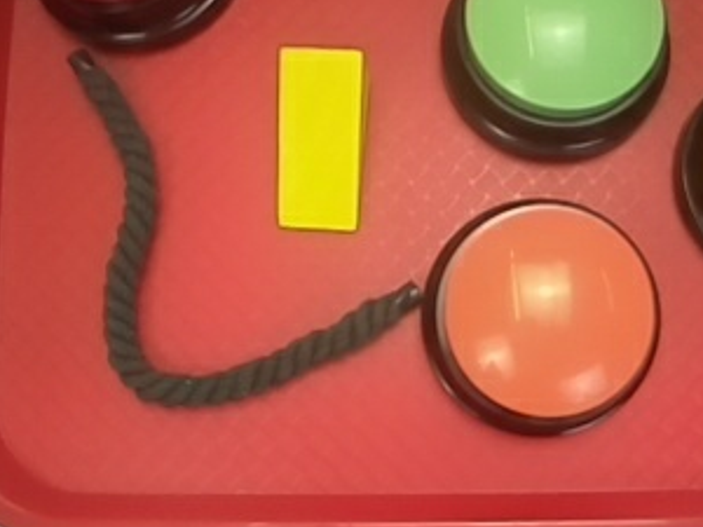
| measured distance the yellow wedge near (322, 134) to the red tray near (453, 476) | 135mm |
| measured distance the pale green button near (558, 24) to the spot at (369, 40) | 77mm |
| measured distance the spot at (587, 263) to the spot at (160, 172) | 168mm |
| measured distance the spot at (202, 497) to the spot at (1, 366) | 94mm |
